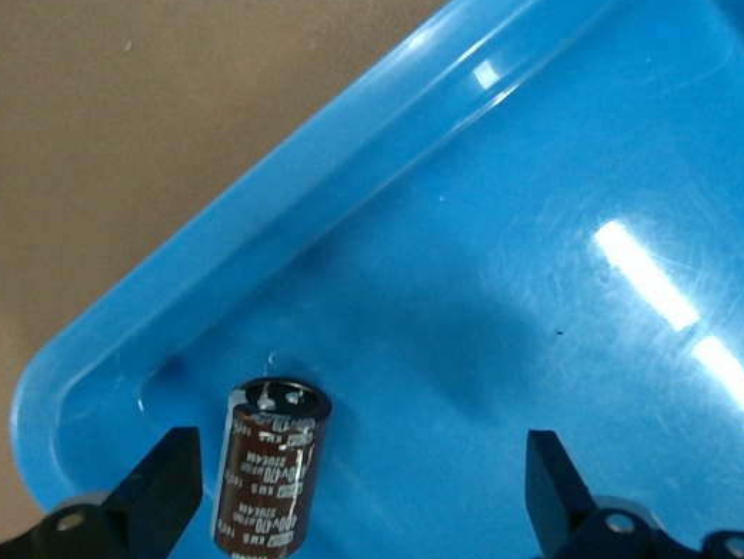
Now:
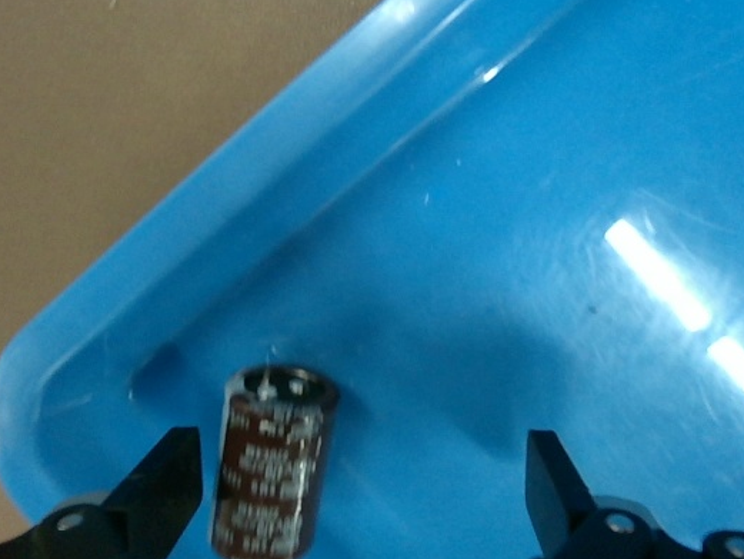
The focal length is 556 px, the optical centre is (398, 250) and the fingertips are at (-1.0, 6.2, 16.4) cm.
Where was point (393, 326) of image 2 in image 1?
[383, 341]
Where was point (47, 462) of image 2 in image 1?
[66, 464]
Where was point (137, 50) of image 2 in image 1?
[150, 89]
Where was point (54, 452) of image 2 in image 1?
[72, 455]
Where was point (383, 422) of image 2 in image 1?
[372, 428]
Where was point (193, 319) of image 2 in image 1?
[198, 334]
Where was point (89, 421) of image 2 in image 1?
[102, 426]
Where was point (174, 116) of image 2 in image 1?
[184, 150]
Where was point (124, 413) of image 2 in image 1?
[134, 419]
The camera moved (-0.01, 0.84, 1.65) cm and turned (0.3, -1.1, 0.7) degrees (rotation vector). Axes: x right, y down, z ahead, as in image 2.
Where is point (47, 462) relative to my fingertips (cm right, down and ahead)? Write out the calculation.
Match in image 1: (66, 464)
Lens distortion: small
Corrected for the turn = (66, 464) rotated by (-0.3, 1.1, -0.7) degrees = (82, 469)
Parallax in x = 82 - 47 = 35 px
Pixels from centre = 82 - 398 = -316 px
Depth = (focal length * move right - pixels from centre * move ahead) / parallax = (556 * (-0.01) - (-316) * 1.65) / 35 = (-5.56 - (-521.4)) / 35 = 515.84 / 35 = 14.7 cm
Right of the camera ≈ -9.4 cm
Down from the camera ≈ 5.7 cm
From the fingertips = (right, down, depth) - fingertips = (-9.4, 5.7, 14.7) - (-1.0, 6.2, 16.4) = (-8.4, -0.5, -1.7) cm
Between the fingers? no
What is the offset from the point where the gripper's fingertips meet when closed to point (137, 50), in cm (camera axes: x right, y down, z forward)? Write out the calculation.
Match in image 1: (150, 89)
Lens distortion: small
Corrected for the turn = (150, 89) rotated by (-0.3, 1.1, -0.7) degrees = (161, 96)
Parallax in y = 96 - 50 = 46 px
Pixels from centre = 96 - 250 = -154 px
Depth = (focal length * move down - pixels from centre * move ahead) / parallax = (556 * 0.84 - (-154) * 1.65) / 46 = (467.04 - (-254.1)) / 46 = 721.14 / 46 = 15.7 cm
Right of the camera = (x - centre x) * depth / focal length = (137 - 398) * 15.7 / 556 = -7.4 cm
Down from the camera = (y - centre y) * depth / focal length = (50 - 250) * 15.7 / 556 = -5.6 cm
From the fingertips = (right, down, depth) - fingertips = (-7.4, -5.6, 15.7) - (-1.0, 6.2, 16.4) = (-6.4, -11.8, -0.7) cm
Between the fingers? no
